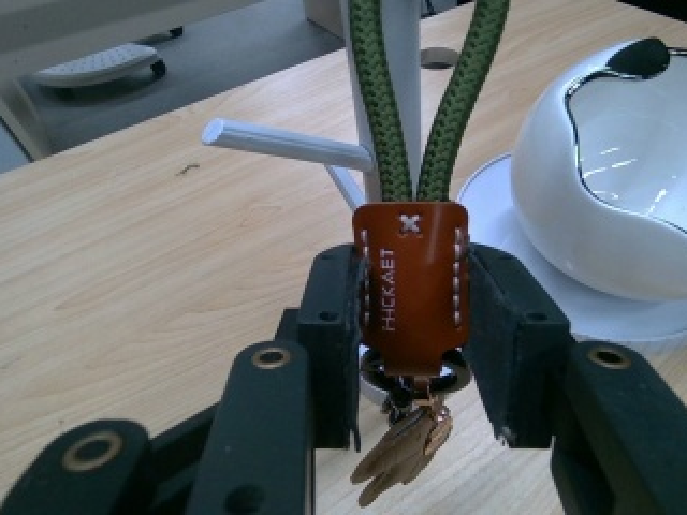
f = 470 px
How much farther from the camera is the tabletop seen at <101, 280> than the short side peg seen at <280, 146>?
A: 3.7 inches
B: 7.7 inches
B
I need to know: is the spot at pixel <494, 219> over 7 inches from the camera?
A: Yes
B: No
A
Checking: how far is the spot at pixel <228, 67> from my camera right now?
A: 70.2 inches
B: 18.6 inches
C: 36.1 inches
D: 9.6 inches
A
How much more remote from the camera is the spot at pixel <101, 54> than the spot at pixel <121, 365>?
A: 56.7 inches
B: 120.5 inches
C: 82.7 inches
D: 175.7 inches
A
i need the depth for the spot at pixel <481, 52>
A: 7.0 inches
B: 3.7 inches
B
the spot at pixel <271, 146> vs the spot at pixel <578, 179>, which is further away
A: the spot at pixel <578, 179>
B: the spot at pixel <271, 146>
A
I'm wondering how far the spot at pixel <101, 54> is from the spot at pixel <121, 365>.
A: 71.0 inches
B: 34.0 inches
C: 16.3 inches
A
